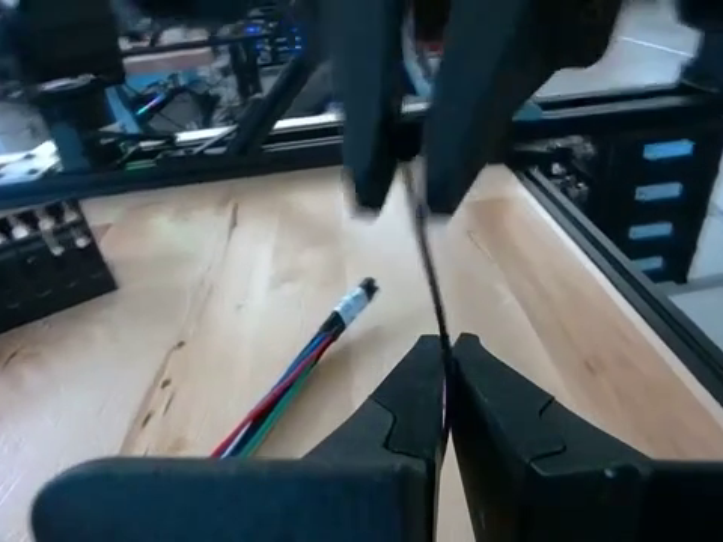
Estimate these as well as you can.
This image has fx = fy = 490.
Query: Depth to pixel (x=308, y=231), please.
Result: about 34 cm
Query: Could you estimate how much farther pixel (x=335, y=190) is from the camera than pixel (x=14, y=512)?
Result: about 22 cm
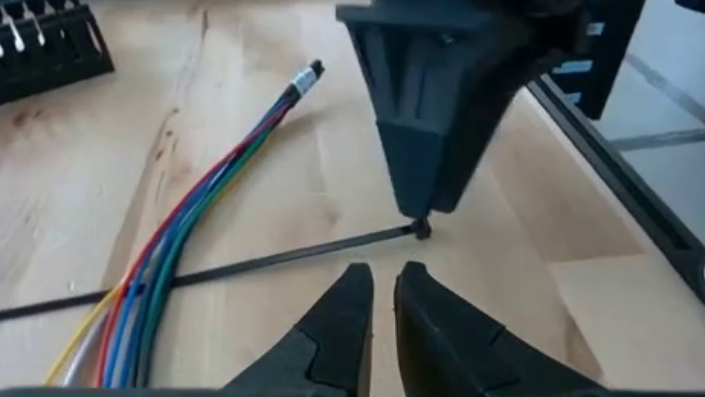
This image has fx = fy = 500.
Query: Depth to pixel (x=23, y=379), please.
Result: about 17 cm
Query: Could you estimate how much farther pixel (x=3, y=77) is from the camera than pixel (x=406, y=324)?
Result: about 22 cm
